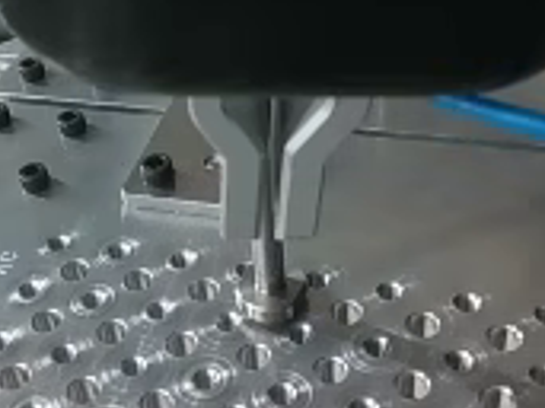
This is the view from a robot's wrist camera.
Question: Estimate the distance that separates the spot at pixel [460, 129] and the spot at pixel [180, 116]. (Unit: mm) Number only.
Answer: 93

Question: How far from the camera would you say the spot at pixel [498, 288] is? (Unit: mm) Number only.
Answer: 267

Question: Find the distance between the spot at pixel [540, 320] and the camera. (Unit: mm) Number only.
Answer: 258

